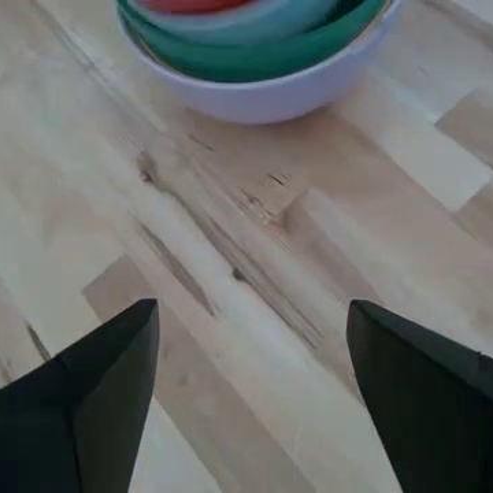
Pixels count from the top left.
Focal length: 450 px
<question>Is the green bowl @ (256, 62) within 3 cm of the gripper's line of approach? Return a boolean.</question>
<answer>False</answer>
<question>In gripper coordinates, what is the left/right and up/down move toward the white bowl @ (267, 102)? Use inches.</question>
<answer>Right 0.7 in, up 1.8 in</answer>
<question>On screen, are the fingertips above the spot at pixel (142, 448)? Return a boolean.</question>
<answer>True</answer>
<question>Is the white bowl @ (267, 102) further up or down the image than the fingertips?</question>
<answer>Up</answer>
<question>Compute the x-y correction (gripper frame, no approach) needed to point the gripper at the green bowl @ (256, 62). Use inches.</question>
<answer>Right 0.4 in, up 2.6 in</answer>
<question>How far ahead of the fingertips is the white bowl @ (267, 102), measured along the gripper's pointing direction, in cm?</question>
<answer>16.9 cm</answer>
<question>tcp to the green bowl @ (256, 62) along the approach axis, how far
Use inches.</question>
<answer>6.0 in</answer>
